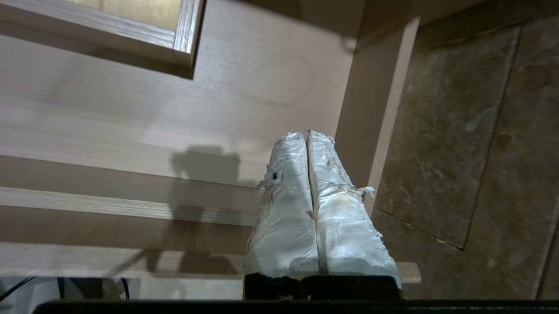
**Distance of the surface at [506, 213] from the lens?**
Around 27.6cm.

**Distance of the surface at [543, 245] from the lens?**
Around 24.2cm.

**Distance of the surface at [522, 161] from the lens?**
Around 26.8cm.

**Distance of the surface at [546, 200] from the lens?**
Around 24.5cm.

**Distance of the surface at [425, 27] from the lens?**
Around 43.6cm.

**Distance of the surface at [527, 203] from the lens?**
Around 26.0cm.

